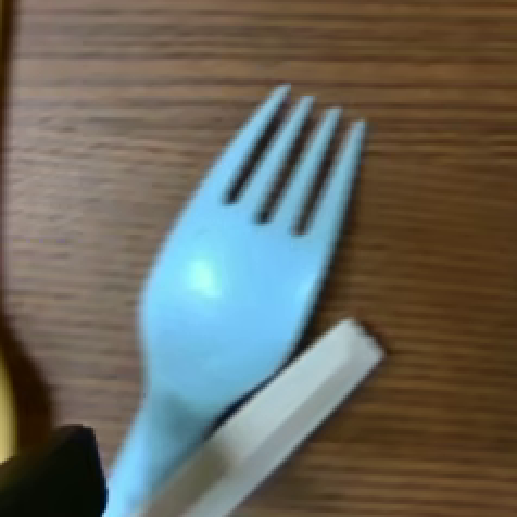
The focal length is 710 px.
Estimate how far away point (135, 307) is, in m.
0.123
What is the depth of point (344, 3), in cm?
12.7
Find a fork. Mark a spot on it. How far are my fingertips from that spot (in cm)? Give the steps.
Where the fingertips would meet: pixel (354, 460), depth ≈ 9.5 cm
Fork: pixel (237, 274), depth ≈ 11.7 cm
Ahead = object depth − fingertip depth = 11.7 − 9.5 = 2.2 cm
Right of the fingertips ≈ -2.0 cm
Down from the fingertips ≈ -2.3 cm
Total distance = √(ahead² + right² + down²) = √(2.2² + (-2.0)² + (-2.3)²) = 3.8 cm
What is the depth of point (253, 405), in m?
0.120
